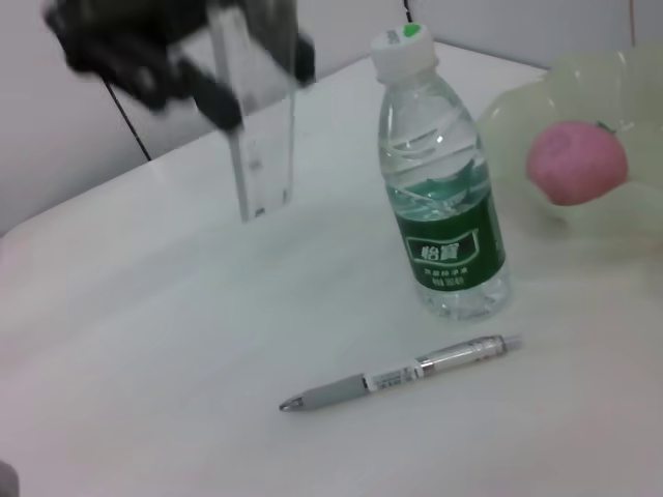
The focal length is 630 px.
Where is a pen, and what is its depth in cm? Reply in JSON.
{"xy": [484, 347], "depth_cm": 36.6}
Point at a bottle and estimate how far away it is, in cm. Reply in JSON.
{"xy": [433, 166], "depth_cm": 33.9}
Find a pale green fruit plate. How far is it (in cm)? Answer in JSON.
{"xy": [613, 90], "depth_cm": 50.9}
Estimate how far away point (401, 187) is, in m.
0.352
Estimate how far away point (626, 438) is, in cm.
30.2
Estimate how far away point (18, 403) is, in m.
0.475
